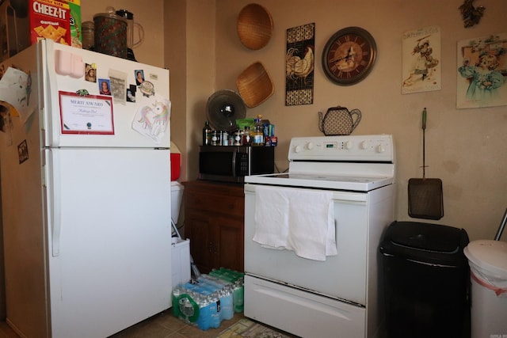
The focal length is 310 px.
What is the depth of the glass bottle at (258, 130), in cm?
257.5
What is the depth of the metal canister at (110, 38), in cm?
185.5
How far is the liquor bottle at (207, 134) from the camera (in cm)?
275.4
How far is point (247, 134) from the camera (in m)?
2.584
